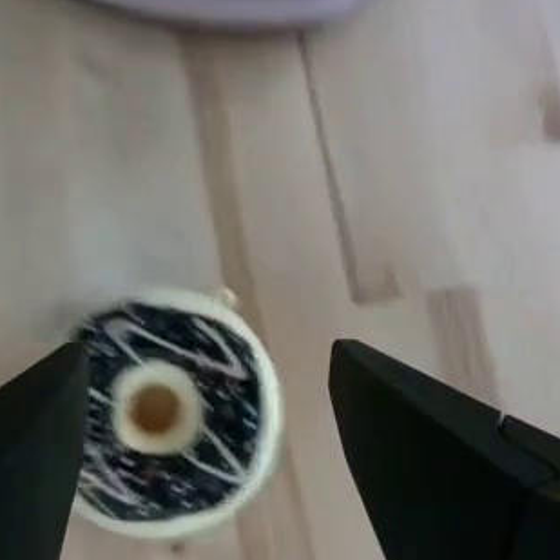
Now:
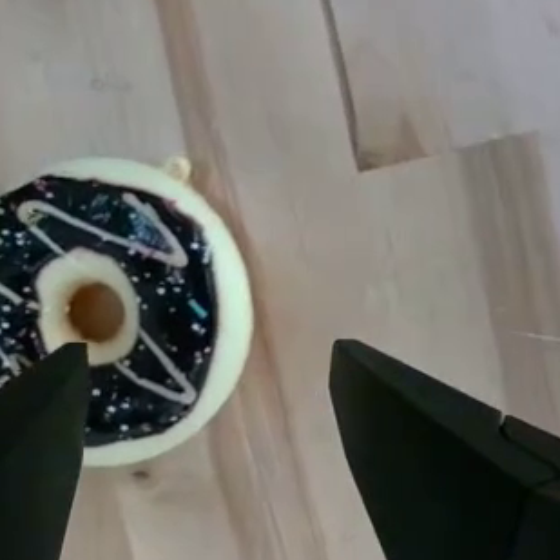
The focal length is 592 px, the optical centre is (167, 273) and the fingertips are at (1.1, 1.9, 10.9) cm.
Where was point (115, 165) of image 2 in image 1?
[181, 296]
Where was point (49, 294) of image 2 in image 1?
[121, 393]
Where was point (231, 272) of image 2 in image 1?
[270, 382]
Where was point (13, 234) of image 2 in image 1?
[103, 347]
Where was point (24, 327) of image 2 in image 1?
[103, 420]
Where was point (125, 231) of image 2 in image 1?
[195, 347]
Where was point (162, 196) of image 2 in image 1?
[223, 322]
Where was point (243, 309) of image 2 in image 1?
[276, 409]
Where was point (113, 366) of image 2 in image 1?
[179, 454]
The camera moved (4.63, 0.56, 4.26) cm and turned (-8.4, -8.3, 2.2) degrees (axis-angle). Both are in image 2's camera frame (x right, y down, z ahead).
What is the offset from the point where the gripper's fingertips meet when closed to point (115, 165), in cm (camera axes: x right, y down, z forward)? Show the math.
In image 1: (181, 296)
Lens distortion: small
Without the rotation = (181, 296) rotated by (8.4, 8.3, -2.2) degrees = (267, 206)
Parallax in x = 267 - 115 = 152 px
Pixels from centre = 267 - 167 = 100 px
Depth = (focal length · move right - pixels from centre · move ahead) / parallax = (592 · 4.63 - 100 · 4.26) / 152 = (2740.96 - 426) / 152 = 2314.96 / 152 = 15.2 cm
Right of the camera = (x - centre x) · depth / focal length = (115 - 167) · 15.2 / 592 = -1.3 cm
Down from the camera = (y - centre y) · depth / focal length = (165 - 273) · 15.2 / 592 = -2.8 cm
Offset = (right, down, depth) - fingertips = (-1.3, -2.8, 15.2) - (1.1, 1.9, 10.9) = (-2.4, -4.7, 4.3) cm
Between the fingers? no
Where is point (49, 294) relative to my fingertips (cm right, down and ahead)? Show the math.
In image 1: (121, 393)
Lens distortion: small
Without the rotation = (121, 393) rotated by (8.4, 8.3, -2.2) degrees = (210, 304)
Parallax in x = 210 - 49 = 161 px
Pixels from centre = 210 - 167 = 43 px
Depth = (focal length · move right - pixels from centre · move ahead) / parallax = (592 · 4.63 - 43 · 4.26) / 161 = (2740.96 - 183.18) / 161 = 2557.78 / 161 = 15.9 cm
Right of the camera = (x - centre x) · depth / focal length = (49 - 167) · 15.9 / 592 = -3.2 cm
Down from the camera = (y - centre y) · depth / focal length = (294 - 273) · 15.9 / 592 = 0.6 cm
Offset = (right, down, depth) - fingertips = (-3.2, 0.6, 15.9) - (1.1, 1.9, 10.9) = (-4.3, -1.3, 5.0) cm
Between the fingers? no
